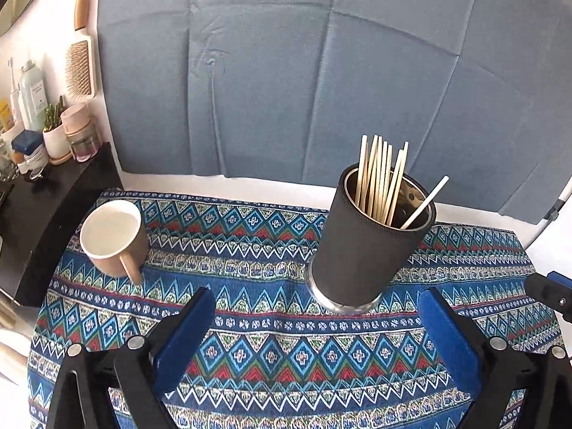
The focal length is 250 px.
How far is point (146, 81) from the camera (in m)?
0.30
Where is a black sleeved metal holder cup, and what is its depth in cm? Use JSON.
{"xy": [358, 256], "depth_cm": 24.6}
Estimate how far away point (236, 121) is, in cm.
37.2
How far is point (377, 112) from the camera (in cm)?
36.6
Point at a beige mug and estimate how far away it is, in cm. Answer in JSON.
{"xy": [112, 235], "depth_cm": 27.6}
